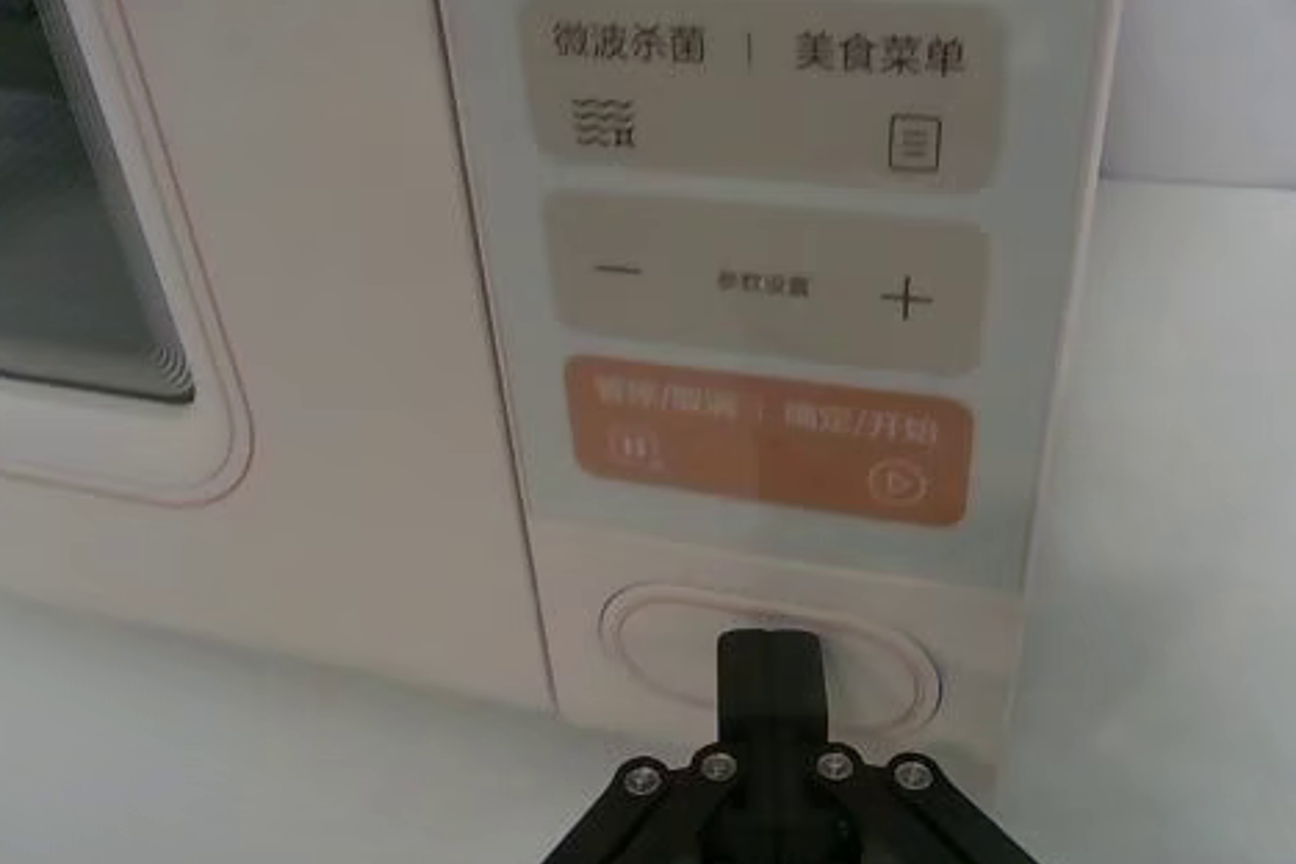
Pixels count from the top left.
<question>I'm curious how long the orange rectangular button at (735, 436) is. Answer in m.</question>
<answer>Around 0.058 m long.</answer>
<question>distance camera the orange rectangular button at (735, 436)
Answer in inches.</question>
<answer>The orange rectangular button at (735, 436) sits about 6.2 in away.</answer>
